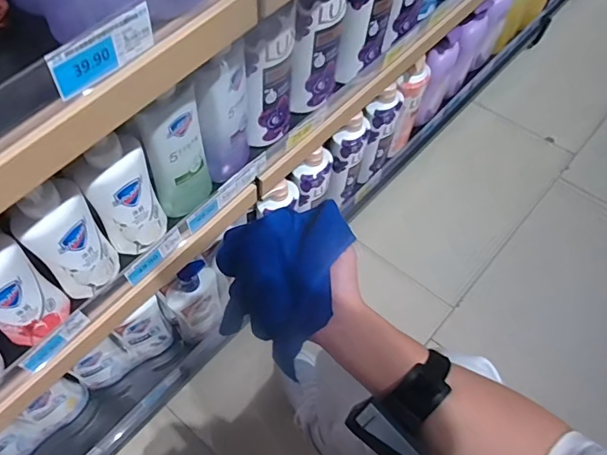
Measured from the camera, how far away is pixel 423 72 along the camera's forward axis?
1112 millimetres

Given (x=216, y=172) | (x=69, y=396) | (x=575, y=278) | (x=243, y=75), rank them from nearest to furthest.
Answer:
(x=243, y=75) < (x=216, y=172) < (x=69, y=396) < (x=575, y=278)

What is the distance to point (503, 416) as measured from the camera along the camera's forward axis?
0.41 meters

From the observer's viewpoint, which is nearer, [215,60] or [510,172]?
[215,60]

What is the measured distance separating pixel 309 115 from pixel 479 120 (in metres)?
1.08

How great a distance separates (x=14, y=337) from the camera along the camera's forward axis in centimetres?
51.6

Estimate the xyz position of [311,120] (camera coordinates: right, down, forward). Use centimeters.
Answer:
(0.6, -16.9, 76.9)

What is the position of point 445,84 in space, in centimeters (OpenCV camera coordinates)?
(34.8, -35.7, 129.1)

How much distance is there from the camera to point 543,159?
1.59m

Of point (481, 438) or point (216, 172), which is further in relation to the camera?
point (216, 172)

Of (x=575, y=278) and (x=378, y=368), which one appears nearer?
(x=378, y=368)

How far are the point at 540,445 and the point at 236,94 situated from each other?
1.654ft

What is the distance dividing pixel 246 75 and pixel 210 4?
197 millimetres

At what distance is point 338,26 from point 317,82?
8.3cm

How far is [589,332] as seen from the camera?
176.7 centimetres

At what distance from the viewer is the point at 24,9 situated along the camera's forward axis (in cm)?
41.4

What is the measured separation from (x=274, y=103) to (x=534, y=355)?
5.652 ft

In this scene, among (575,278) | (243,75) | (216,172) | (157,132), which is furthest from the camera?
(575,278)

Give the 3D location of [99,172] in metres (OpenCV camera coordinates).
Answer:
(-0.236, -0.063, 0.502)

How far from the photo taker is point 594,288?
1652mm

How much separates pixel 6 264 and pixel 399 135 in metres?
0.96

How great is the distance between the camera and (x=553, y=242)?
1639 millimetres

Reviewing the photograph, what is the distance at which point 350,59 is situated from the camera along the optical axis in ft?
2.65
